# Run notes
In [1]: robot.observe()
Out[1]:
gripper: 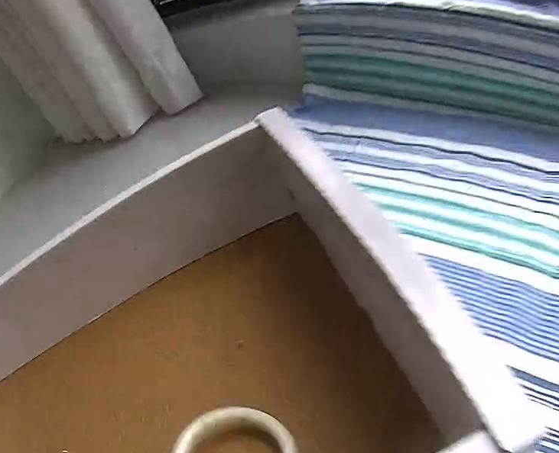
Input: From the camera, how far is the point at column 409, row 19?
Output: 17.8 in.
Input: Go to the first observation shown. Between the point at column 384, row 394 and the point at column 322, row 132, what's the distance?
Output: 12.4 in.
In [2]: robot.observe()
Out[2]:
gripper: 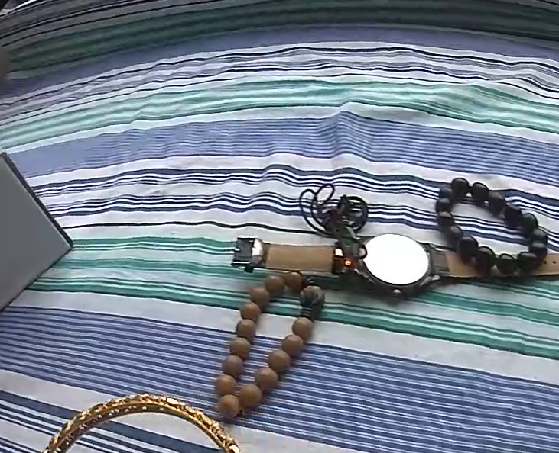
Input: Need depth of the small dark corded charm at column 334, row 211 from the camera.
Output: 11.1 in.
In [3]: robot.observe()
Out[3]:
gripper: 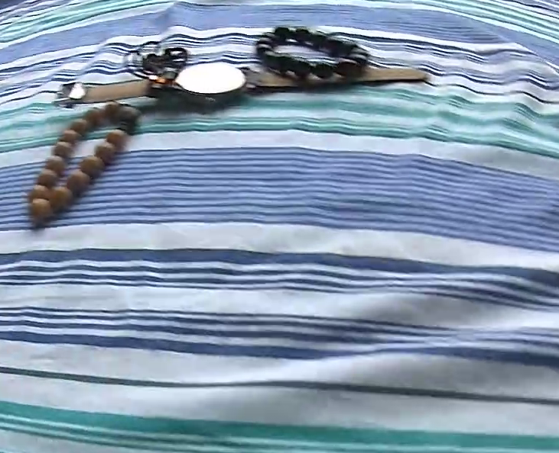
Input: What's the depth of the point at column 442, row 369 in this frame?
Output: 5.8 in.
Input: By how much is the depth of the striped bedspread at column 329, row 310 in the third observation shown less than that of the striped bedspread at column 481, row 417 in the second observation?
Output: 1.2 in.
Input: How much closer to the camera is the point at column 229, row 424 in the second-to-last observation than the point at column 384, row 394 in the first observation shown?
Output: 1.9 in.
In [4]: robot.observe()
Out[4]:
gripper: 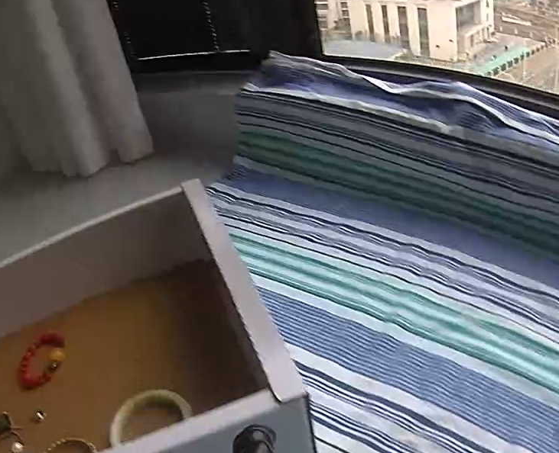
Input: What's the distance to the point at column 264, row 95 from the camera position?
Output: 26.3 in.
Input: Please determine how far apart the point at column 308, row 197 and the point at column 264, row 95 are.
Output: 6.6 in.
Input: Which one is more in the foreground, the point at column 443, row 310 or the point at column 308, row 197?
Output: The point at column 443, row 310.
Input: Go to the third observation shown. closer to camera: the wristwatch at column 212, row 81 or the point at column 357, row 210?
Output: The point at column 357, row 210.
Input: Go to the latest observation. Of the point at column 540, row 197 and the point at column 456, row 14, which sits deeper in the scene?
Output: The point at column 456, row 14.
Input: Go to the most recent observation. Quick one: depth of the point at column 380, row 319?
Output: 17.2 in.
